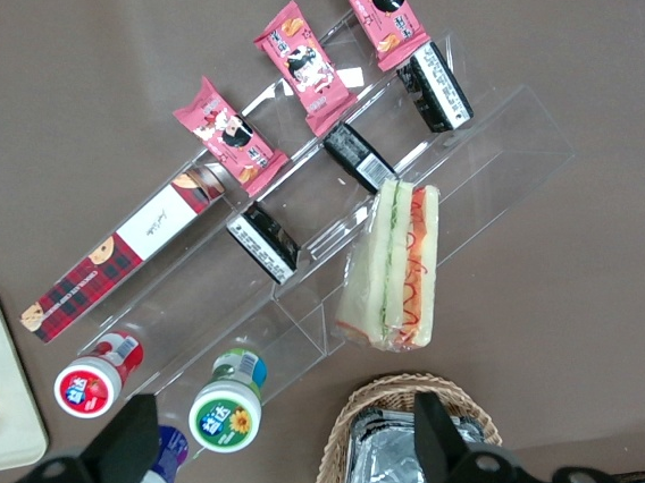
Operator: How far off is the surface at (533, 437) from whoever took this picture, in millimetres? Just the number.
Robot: 601
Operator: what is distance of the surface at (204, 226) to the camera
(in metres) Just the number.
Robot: 0.534
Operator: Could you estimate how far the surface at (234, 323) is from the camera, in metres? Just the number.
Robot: 0.561
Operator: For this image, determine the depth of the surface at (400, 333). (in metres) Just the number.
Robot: 0.304
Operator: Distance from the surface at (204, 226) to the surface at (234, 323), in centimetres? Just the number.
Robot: 13.1
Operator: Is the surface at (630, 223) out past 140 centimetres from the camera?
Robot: no
